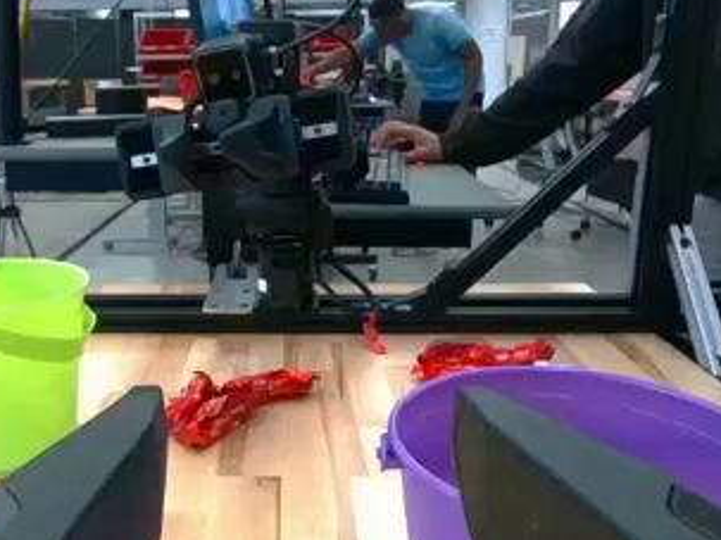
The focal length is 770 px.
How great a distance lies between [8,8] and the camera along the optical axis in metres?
1.091

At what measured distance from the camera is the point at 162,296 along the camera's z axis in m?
0.812

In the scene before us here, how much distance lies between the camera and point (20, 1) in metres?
1.108

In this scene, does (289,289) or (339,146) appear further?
(289,289)

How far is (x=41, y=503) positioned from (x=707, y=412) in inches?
12.95

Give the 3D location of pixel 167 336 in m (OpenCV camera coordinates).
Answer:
(-0.191, 0.066, 0.738)

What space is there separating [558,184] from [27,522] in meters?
0.751

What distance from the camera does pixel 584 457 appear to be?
8.6 centimetres

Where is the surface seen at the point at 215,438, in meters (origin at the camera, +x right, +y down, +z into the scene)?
(-0.104, 0.120, 0.534)

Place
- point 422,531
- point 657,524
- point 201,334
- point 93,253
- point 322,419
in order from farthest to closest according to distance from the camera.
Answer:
1. point 93,253
2. point 201,334
3. point 322,419
4. point 422,531
5. point 657,524

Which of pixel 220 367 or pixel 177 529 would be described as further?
pixel 220 367

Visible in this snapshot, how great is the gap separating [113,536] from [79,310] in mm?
451

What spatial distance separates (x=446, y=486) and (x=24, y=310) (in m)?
0.298

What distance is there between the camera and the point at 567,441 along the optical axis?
90 mm

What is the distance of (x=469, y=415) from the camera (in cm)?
10.3

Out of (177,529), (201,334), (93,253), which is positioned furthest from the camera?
(93,253)

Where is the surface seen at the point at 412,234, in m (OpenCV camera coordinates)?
(0.069, -0.050, 1.130)

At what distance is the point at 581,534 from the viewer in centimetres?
7.7

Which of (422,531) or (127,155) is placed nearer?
(422,531)

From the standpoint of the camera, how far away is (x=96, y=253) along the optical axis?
3.848 metres

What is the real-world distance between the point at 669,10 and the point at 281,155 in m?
0.416

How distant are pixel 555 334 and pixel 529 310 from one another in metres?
0.034

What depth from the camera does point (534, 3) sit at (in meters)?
5.059
